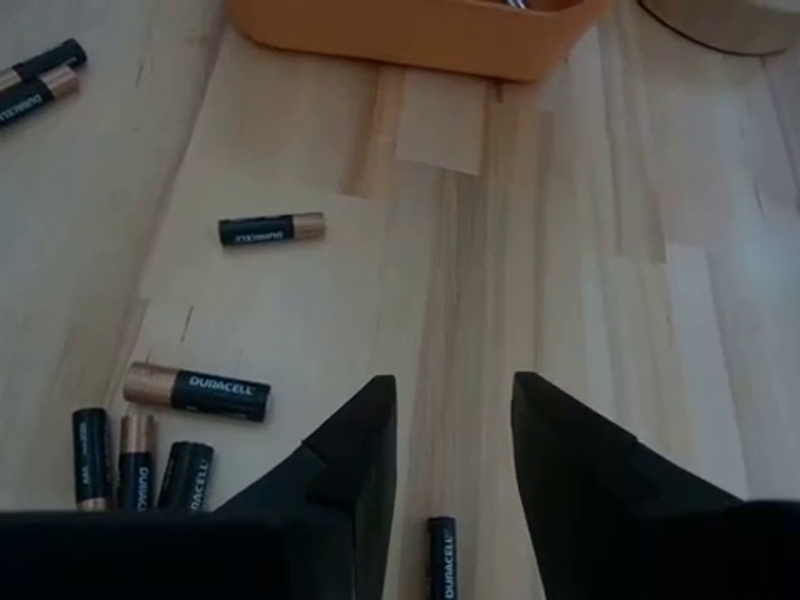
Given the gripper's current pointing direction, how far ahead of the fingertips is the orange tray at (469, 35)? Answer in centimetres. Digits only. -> 18.7
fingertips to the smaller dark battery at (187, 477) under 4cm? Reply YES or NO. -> NO
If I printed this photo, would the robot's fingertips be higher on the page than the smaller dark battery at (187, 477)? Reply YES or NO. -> YES
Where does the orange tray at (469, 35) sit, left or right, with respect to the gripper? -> right
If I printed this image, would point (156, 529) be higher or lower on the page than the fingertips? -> lower
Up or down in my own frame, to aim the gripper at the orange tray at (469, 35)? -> up
